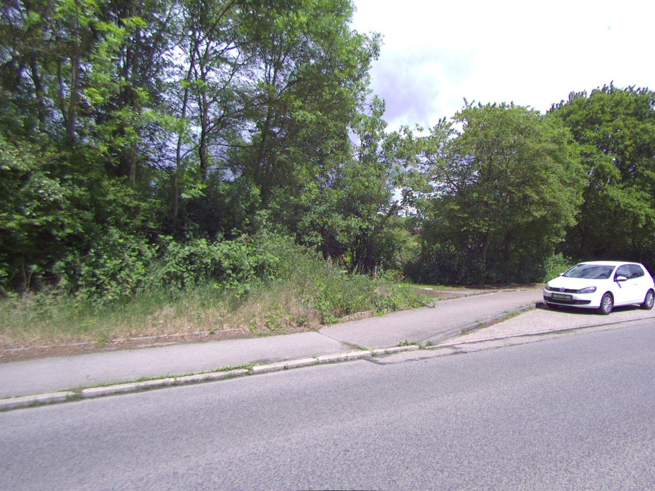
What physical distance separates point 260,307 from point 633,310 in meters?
10.7

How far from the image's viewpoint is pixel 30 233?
8.05 m

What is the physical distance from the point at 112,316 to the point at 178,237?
8.49 feet

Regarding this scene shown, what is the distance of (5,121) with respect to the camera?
7.59 metres

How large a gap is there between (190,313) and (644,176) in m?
35.4

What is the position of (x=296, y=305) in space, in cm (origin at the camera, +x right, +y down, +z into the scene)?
(-67, 122, 861)

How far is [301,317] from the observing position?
874 cm

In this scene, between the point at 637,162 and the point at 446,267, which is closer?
the point at 446,267

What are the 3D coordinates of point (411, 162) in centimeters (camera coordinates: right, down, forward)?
(525, -501, 2512)

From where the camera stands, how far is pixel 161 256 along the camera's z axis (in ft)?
30.4

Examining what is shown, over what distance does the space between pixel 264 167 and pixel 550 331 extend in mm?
9152

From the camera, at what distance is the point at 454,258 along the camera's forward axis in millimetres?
25459

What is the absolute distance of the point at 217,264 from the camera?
30.8 ft

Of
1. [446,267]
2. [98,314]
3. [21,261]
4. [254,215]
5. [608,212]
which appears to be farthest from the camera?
[608,212]

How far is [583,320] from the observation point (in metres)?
9.66

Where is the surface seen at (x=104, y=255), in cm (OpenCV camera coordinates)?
(-430, 18, 795)

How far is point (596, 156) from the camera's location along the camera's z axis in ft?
98.6

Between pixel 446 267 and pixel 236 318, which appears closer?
pixel 236 318

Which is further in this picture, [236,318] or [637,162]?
[637,162]

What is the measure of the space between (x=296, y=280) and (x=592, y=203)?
95.0 ft

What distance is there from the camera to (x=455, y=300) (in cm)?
1193

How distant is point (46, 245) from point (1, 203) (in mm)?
1152

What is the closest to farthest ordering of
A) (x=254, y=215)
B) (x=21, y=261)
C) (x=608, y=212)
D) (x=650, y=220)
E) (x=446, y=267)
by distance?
(x=21, y=261) < (x=254, y=215) < (x=446, y=267) < (x=650, y=220) < (x=608, y=212)
